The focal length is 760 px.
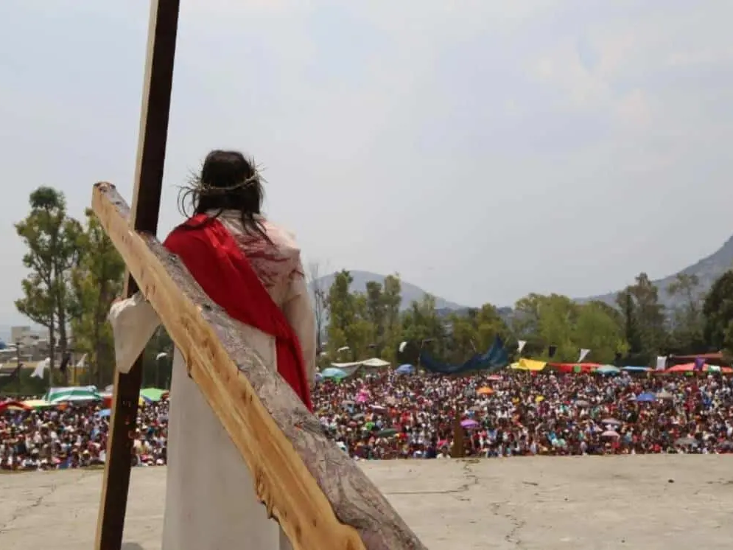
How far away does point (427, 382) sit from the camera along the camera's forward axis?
40833 mm

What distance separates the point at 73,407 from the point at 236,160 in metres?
26.0

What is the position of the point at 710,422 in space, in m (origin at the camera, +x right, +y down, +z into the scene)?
(9.25, 3.97, 20.50)

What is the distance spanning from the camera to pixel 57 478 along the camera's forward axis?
5457 mm

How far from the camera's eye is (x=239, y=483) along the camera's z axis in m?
2.21

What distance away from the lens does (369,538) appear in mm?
1044

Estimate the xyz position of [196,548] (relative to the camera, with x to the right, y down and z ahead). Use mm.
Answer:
(-486, 782, 2183)

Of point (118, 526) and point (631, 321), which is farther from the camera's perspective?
point (631, 321)

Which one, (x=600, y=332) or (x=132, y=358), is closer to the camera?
(x=132, y=358)

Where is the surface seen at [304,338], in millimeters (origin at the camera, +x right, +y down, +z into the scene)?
(-195, 199, 2409)

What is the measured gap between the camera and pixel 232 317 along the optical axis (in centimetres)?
223

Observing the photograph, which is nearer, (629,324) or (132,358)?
(132,358)

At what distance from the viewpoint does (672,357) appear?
5864cm

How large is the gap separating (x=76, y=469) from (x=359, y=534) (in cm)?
538

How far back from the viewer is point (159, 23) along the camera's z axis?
8.23 ft

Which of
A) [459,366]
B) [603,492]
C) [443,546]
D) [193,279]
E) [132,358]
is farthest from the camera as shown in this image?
[459,366]

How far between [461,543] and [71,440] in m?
15.3

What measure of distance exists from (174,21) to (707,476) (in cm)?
432

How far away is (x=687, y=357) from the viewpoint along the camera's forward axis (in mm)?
57980

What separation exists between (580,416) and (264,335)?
21323 mm

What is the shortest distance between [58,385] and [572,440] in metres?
39.8

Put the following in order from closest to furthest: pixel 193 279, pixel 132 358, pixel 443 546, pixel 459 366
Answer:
pixel 193 279
pixel 132 358
pixel 443 546
pixel 459 366

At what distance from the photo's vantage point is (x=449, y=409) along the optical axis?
25.8m
